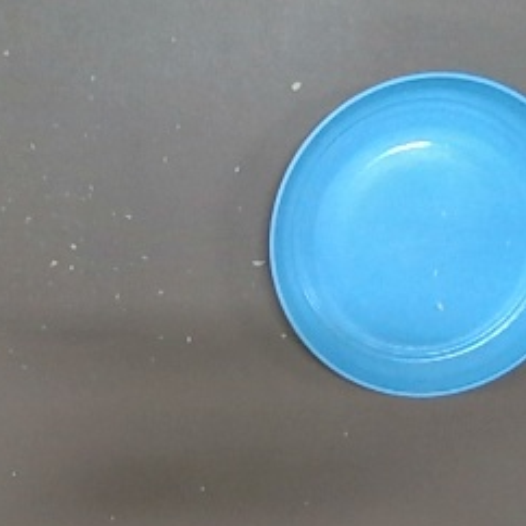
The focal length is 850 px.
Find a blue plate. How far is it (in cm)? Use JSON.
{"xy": [429, 240], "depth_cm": 53.6}
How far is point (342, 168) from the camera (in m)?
0.521
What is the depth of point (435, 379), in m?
0.552
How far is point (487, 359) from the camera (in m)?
0.548
